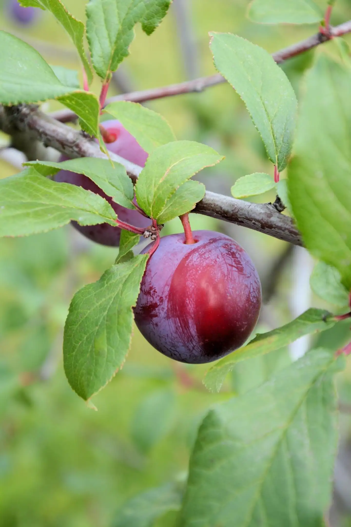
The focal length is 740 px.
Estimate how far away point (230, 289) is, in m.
0.253
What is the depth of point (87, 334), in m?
0.237
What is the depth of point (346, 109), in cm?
19.0
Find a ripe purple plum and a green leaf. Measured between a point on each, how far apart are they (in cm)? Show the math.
Ripe purple plum: at (198, 297), depth ≈ 25.2 cm
Green leaf: at (101, 327), depth ≈ 23.5 cm
Offset in the image plane ≈ 3.2 cm
Depth offset = 25.2 − 23.5 = 1.7 cm
Distance = √(offset in the image plane² + depth offset²) = √(3.2² + 1.7²) = 3.6 cm
